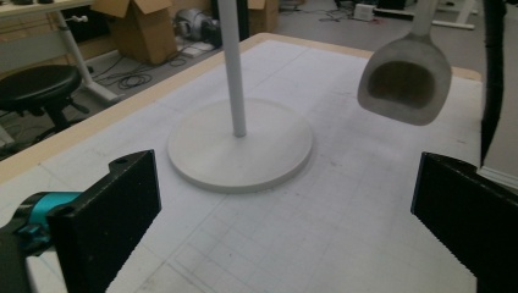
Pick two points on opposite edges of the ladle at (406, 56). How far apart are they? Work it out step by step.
Physical span ≈ 6.9 cm
Endpoints: (381, 48), (451, 71)
Span in the image = √((451 - 381)² + (71 - 48)²) = 74 px
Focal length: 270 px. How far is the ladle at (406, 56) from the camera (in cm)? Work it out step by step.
Depth = focal length · physical span / span in the image = 270 · 6.9 / 74 = 25.2 cm
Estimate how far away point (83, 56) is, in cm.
224.7
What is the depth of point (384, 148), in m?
0.375
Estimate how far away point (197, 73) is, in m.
0.583
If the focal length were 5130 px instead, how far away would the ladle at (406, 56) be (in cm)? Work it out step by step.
Depth = focal length · physical span / span in the image = 5130 · 6.9 / 74 = 478.3 cm
